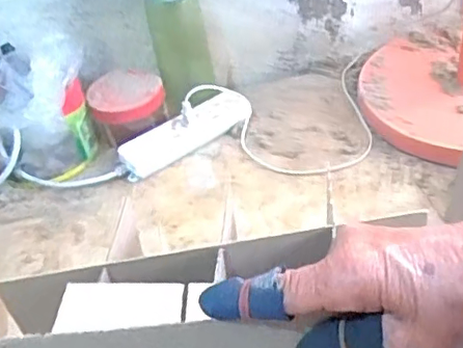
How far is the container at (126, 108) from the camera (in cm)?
83.9
